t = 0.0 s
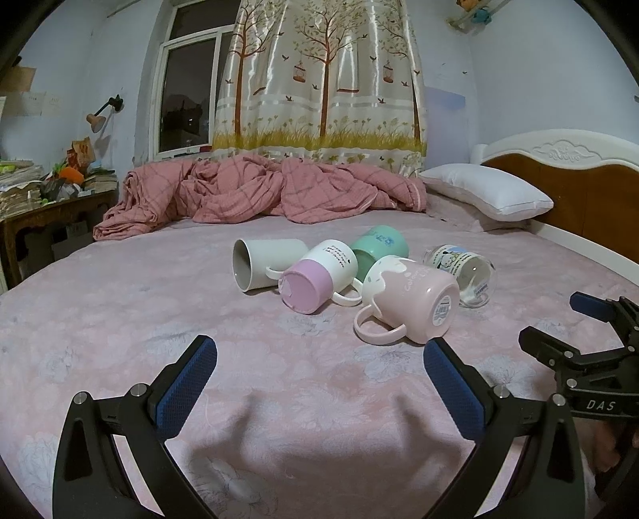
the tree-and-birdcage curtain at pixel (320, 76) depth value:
110.4 centimetres.
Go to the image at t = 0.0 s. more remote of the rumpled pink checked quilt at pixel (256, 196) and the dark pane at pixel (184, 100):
The dark pane.
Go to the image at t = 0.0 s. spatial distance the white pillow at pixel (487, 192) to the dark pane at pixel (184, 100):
183.6 centimetres.
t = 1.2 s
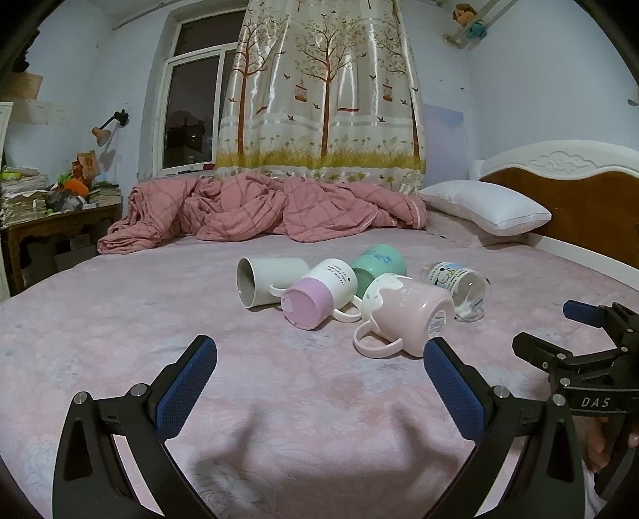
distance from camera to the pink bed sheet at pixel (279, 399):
19.5 centimetres.
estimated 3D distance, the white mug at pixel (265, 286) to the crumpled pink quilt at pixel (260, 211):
69.1 centimetres.
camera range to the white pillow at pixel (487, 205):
77.6 centimetres.
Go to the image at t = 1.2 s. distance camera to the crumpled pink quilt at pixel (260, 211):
98.2 centimetres.
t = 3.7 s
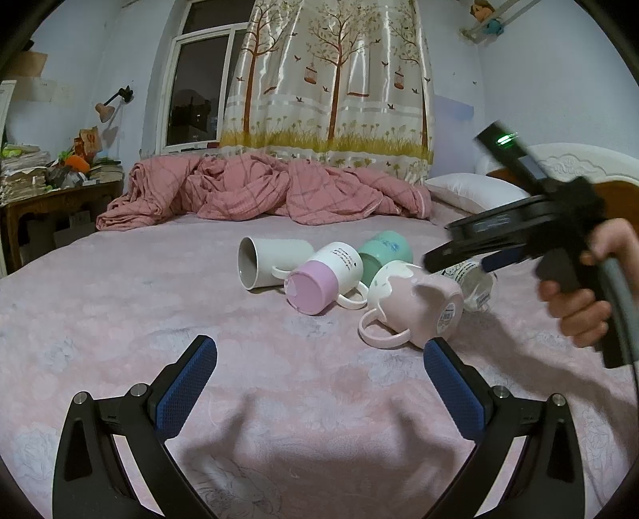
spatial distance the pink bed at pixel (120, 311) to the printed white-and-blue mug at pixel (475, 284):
51.9 centimetres.
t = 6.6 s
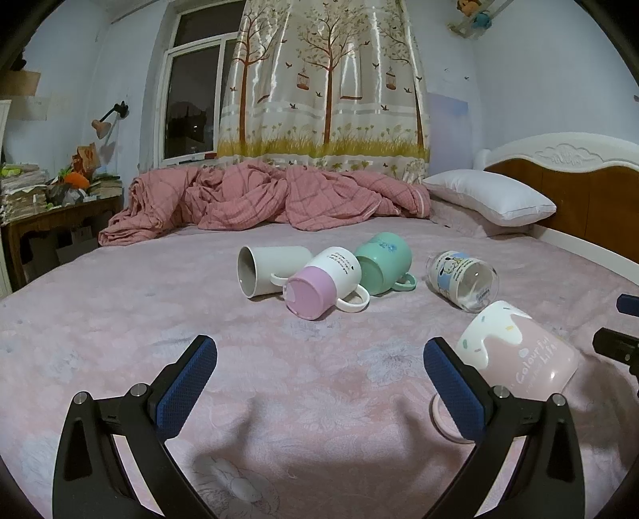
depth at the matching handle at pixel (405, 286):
39.9 centimetres.
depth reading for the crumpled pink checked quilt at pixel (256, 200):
95.1 centimetres.
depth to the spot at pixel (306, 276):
31.4 centimetres.
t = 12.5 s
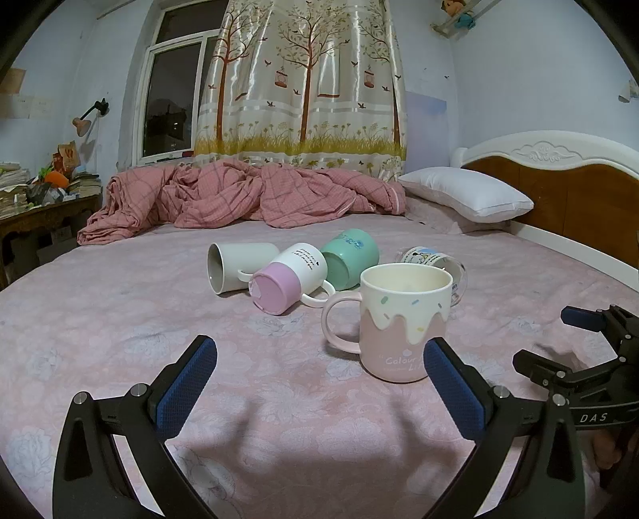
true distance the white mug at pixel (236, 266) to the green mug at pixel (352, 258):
17.9 centimetres.
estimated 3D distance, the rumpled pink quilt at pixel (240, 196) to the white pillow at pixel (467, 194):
91.0 centimetres.
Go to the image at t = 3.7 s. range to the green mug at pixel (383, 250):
38.0 centimetres.
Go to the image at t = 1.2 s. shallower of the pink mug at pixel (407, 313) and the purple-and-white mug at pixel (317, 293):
The pink mug.
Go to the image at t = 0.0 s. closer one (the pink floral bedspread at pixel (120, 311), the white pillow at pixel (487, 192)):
The pink floral bedspread.
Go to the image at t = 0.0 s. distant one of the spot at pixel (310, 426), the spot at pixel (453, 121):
The spot at pixel (453, 121).
